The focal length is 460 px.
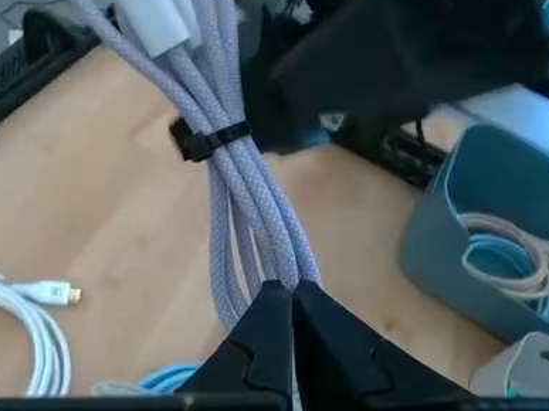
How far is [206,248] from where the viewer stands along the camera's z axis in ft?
1.518

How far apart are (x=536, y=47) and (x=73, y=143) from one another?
0.459 metres

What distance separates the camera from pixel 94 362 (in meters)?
0.364

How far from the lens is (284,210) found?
0.381ft

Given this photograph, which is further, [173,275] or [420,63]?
[173,275]

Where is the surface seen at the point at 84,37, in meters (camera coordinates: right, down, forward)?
(-0.239, -0.211, 0.564)

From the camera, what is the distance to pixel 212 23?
111 mm

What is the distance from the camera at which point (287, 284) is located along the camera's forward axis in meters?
0.111

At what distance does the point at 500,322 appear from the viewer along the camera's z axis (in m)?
0.487

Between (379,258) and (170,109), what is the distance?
30.7 cm

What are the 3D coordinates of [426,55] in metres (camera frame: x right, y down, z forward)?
(0.041, -0.041, 0.129)

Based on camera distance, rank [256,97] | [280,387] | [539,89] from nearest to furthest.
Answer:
[280,387]
[256,97]
[539,89]

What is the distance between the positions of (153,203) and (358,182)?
0.863ft

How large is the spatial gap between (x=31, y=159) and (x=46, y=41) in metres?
0.186

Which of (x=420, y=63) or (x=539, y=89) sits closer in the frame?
(x=420, y=63)

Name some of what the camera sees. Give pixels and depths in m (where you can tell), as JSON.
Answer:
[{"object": "white plug", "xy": [153, 9], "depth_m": 0.106}, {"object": "black tie", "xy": [210, 138]}]

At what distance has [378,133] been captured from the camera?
0.613m

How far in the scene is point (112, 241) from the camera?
433 millimetres
